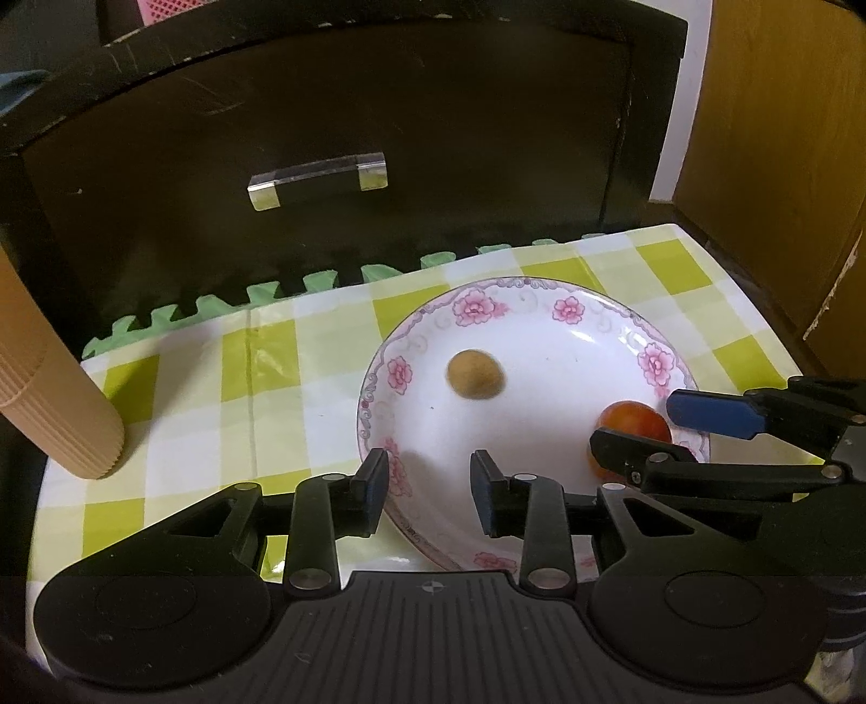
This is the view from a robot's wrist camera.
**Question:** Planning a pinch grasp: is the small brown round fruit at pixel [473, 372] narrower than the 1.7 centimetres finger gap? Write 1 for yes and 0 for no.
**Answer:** 0

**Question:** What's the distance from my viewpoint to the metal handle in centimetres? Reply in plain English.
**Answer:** It's 23.2 centimetres away.

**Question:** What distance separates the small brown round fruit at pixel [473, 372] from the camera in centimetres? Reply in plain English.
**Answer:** Approximately 23.2 centimetres.

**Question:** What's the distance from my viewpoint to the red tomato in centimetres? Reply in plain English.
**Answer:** 17.5 centimetres.

